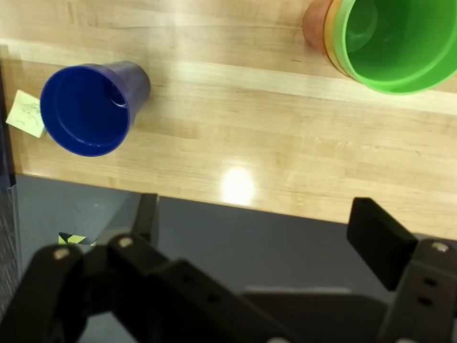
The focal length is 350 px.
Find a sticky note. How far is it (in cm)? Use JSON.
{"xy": [23, 119], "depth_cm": 49.1}
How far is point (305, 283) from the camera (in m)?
1.736
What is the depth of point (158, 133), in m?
0.493
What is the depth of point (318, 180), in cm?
49.7
